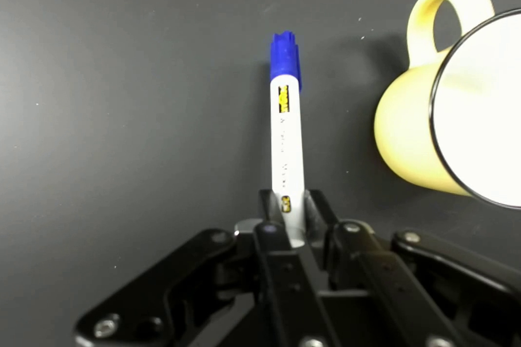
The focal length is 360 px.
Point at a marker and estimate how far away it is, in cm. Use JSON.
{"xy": [285, 78], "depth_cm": 19.5}
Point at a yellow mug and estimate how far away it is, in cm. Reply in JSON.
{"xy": [458, 73], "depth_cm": 17.2}
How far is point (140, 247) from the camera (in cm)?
26.3
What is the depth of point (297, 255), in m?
0.104
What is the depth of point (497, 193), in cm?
17.5
